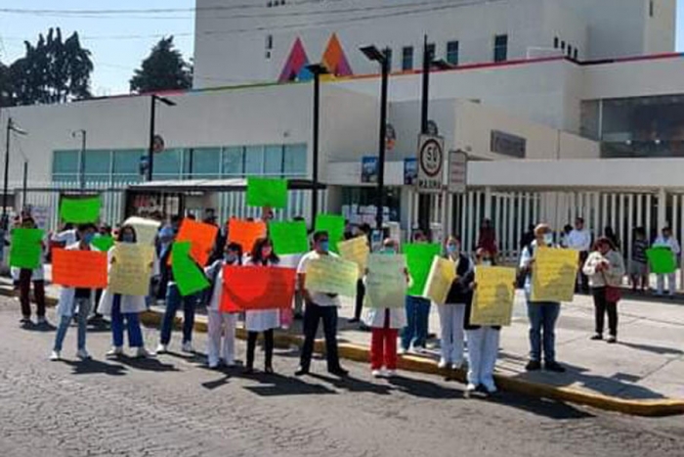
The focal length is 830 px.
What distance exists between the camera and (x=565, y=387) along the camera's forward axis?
975 centimetres

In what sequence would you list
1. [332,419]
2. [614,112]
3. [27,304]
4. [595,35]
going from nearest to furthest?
1. [332,419]
2. [27,304]
3. [614,112]
4. [595,35]

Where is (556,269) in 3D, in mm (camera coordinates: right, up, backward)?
(2708, -518, -10500)

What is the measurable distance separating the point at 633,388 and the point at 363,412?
3619mm

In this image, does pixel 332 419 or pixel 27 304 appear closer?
pixel 332 419

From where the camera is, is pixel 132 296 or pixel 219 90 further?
pixel 219 90

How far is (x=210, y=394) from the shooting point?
8805mm

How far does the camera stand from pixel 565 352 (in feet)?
39.7

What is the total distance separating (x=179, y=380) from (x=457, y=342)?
3499mm

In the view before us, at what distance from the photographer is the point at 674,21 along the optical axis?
53.7 m

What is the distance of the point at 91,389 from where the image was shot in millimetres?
8742

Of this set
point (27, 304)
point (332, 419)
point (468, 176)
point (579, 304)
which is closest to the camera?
point (332, 419)

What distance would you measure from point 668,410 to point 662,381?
1354mm

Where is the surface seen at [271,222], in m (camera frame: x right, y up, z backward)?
(-1.11, 0.09, -13.05)

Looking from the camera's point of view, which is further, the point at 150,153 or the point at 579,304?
the point at 150,153

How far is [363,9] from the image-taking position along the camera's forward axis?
174 ft

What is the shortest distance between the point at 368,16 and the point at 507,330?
41728 millimetres

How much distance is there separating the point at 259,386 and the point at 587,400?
3712 millimetres

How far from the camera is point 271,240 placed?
1257cm

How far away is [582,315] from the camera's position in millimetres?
16484

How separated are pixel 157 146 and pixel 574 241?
20.1 meters

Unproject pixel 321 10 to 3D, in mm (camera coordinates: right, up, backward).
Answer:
(-1322, 14380, -54875)

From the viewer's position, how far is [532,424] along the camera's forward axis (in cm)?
826
